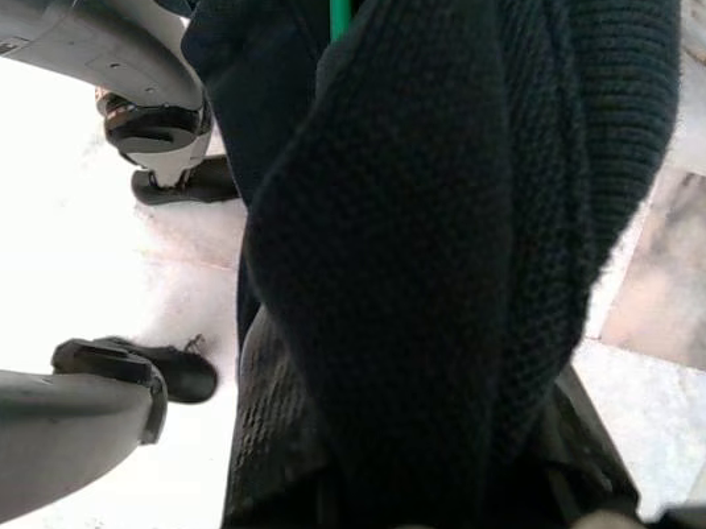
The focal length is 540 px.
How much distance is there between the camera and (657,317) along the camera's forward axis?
0.777 metres

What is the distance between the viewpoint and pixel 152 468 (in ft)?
2.335

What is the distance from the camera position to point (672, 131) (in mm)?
64

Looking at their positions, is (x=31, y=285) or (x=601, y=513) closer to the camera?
(x=601, y=513)

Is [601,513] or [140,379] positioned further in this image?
[140,379]

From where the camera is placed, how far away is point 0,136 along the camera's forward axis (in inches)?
29.19

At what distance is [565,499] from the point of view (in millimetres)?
69

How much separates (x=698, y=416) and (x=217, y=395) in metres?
0.671

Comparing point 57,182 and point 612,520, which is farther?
point 57,182

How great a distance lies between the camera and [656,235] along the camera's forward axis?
79.3 cm

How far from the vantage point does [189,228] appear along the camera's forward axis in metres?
0.736

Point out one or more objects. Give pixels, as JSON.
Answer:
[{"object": "knit cloth", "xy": [432, 222]}]

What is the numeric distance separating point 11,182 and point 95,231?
149 millimetres

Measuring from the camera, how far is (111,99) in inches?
15.71

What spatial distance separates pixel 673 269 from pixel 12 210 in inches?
37.88

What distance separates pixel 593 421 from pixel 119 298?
2.399 ft

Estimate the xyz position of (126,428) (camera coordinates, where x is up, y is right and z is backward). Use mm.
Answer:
(-117, -161, -372)

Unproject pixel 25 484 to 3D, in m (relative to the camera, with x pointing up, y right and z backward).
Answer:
(-0.118, -0.175, -0.277)
